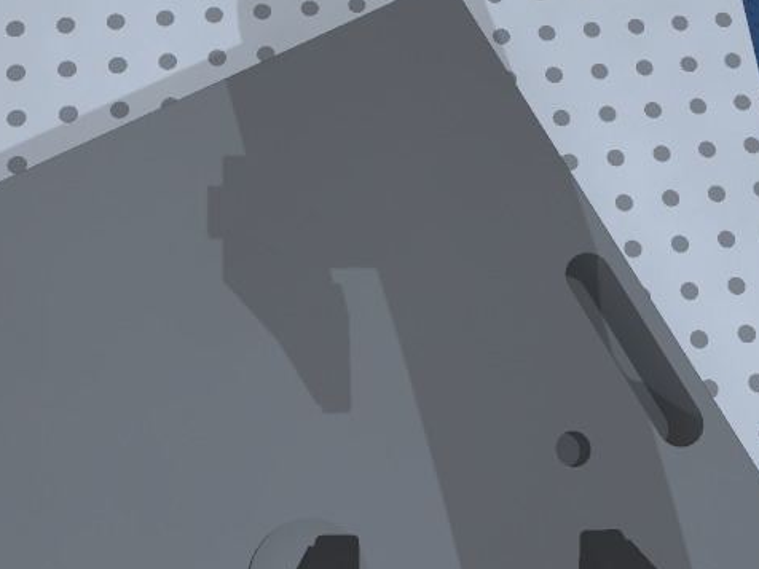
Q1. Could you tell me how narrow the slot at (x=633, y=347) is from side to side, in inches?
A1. 0.5 inches

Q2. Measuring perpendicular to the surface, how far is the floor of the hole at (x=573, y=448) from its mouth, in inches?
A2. 0.4 inches

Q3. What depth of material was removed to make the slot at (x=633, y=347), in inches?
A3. 1.0 inches

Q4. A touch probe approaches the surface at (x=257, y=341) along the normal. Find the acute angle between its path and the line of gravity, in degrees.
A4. 0 deg

